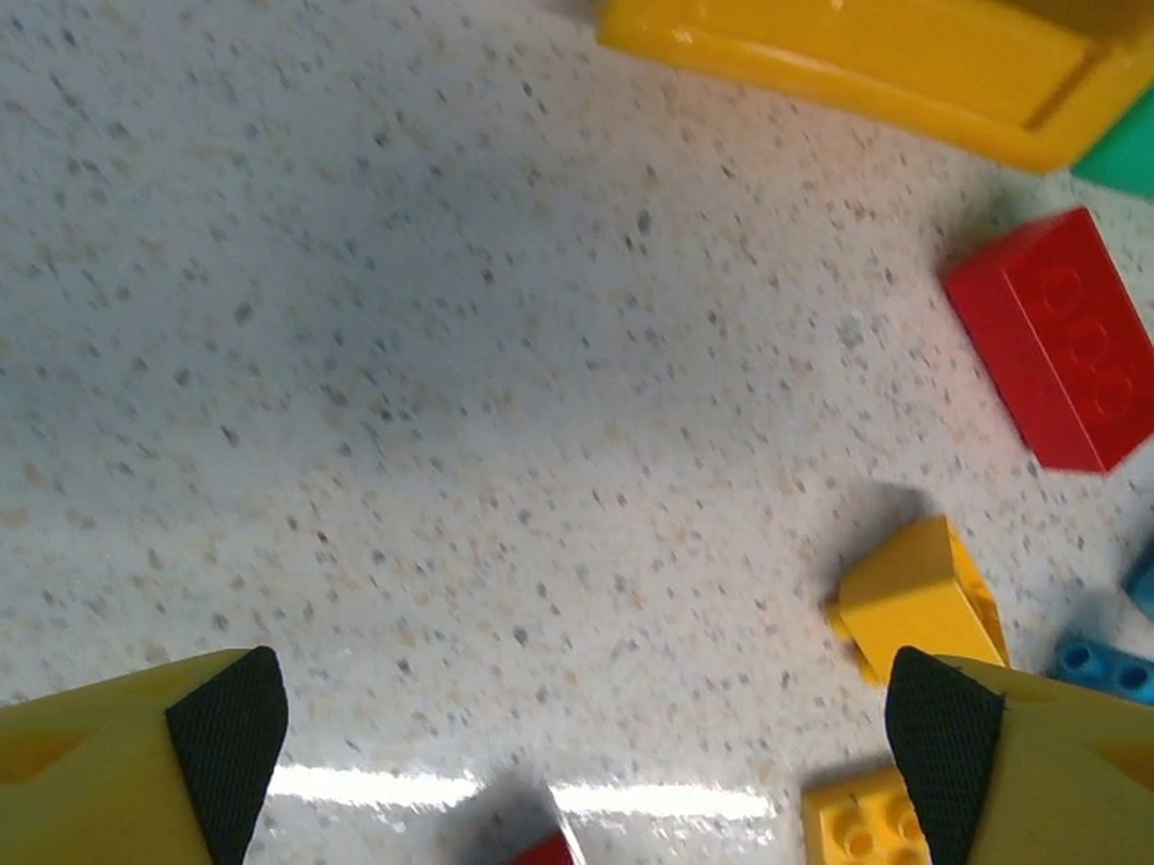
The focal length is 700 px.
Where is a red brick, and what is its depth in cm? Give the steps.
Position in the image: (1055, 334)
Endpoints: (1008, 234), (1121, 460)
Apparent size = √((1121 − 1008)² + (460 − 234)²) = 253 px
Physical size ≈ 6.6 cm
Depth = focal length × physical size ÷ apparent size = 700 × 6.6 ÷ 253 = 18.3 cm
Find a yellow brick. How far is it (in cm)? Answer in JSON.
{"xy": [920, 595], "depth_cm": 16.5}
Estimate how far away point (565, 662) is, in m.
0.172
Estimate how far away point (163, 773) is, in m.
0.069
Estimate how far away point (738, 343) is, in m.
0.180
